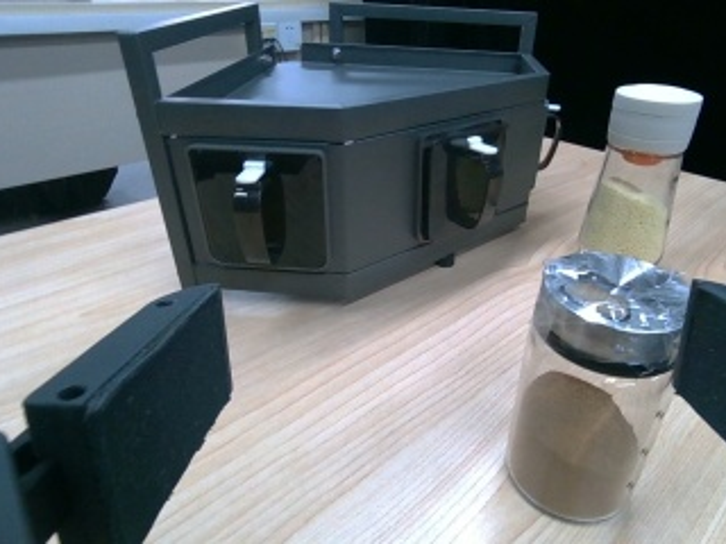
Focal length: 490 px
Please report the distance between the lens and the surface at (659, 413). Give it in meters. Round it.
Close to 0.20 meters.

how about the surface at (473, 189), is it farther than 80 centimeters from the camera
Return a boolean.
false

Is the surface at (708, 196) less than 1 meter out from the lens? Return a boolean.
true

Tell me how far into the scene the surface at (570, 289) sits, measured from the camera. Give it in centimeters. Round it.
Roughly 20 centimeters.

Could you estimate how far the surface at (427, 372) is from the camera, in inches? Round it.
It's about 13 inches away.

